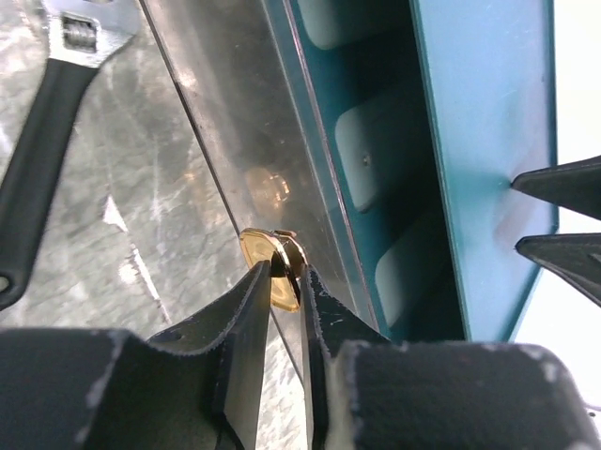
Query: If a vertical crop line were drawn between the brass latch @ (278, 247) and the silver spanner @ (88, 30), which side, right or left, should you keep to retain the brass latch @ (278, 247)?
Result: Right
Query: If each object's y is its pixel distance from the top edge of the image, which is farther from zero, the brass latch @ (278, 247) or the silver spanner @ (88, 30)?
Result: The brass latch
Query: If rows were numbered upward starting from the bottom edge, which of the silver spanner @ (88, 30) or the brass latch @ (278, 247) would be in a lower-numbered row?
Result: The brass latch
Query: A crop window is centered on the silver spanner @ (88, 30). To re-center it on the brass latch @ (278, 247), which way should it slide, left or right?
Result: Right
